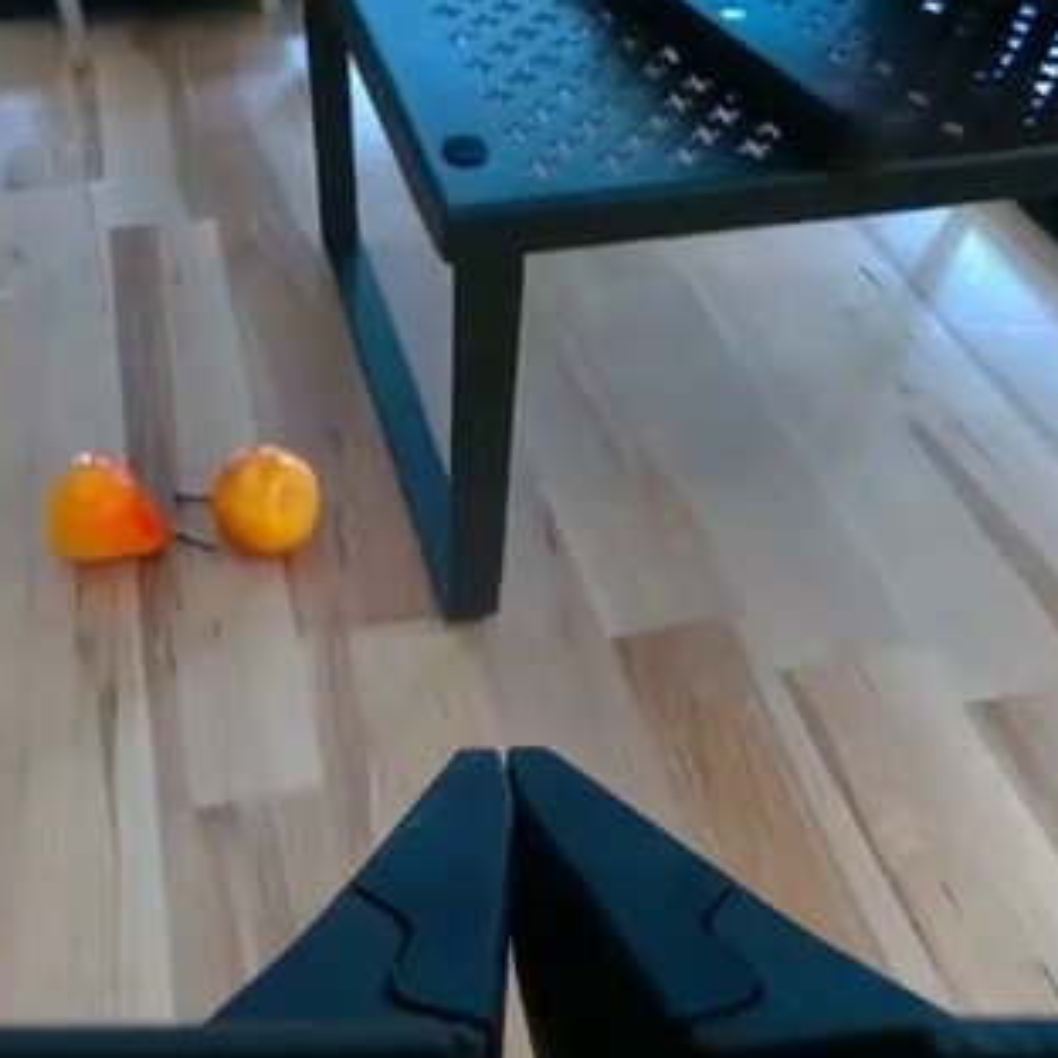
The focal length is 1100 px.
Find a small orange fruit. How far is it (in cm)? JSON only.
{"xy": [103, 517], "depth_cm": 32.2}
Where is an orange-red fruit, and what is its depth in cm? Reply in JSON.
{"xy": [269, 479], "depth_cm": 32.5}
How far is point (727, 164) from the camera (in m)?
0.23
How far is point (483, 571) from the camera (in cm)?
30.7
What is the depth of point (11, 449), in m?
0.37
